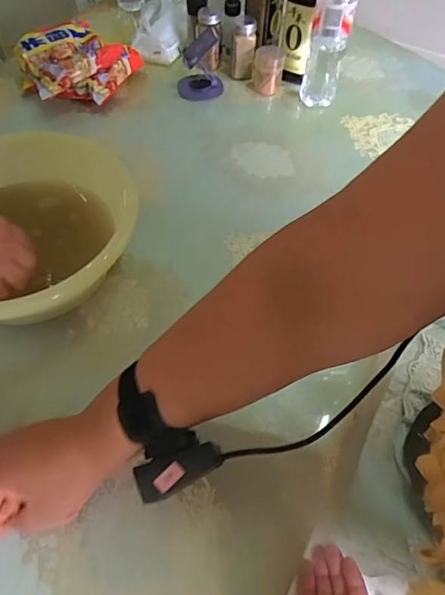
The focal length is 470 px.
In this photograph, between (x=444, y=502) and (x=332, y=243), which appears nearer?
(x=444, y=502)

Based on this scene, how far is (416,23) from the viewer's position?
3.446 feet

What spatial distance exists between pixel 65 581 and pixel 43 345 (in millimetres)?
243

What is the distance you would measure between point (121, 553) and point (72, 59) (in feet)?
2.42

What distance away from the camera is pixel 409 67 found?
0.92 m

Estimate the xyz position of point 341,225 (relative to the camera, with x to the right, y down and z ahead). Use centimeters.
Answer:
(7.5, -4.6, 29.3)

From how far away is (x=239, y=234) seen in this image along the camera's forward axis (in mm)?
662

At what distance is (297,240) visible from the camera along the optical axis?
0.32 metres

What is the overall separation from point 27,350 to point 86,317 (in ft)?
0.26

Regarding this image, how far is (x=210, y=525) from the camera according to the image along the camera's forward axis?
1.519ft

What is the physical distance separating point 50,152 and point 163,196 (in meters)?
0.17

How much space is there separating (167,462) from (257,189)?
1.527ft

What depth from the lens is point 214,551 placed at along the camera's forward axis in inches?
17.85

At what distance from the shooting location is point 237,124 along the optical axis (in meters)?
0.81

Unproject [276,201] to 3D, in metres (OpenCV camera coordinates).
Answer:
(0.084, -0.151, 0.716)

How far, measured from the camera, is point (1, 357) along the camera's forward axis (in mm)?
540

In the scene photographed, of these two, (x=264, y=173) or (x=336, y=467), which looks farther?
(x=264, y=173)

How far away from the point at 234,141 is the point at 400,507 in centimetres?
63.7

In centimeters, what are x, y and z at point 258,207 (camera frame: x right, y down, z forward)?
(5.5, -13.9, 70.6)

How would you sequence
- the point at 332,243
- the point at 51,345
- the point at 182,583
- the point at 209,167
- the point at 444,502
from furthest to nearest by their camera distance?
the point at 209,167, the point at 51,345, the point at 182,583, the point at 332,243, the point at 444,502

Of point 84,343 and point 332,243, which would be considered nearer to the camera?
point 332,243

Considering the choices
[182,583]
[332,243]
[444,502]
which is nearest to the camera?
[444,502]

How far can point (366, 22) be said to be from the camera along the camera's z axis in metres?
1.01
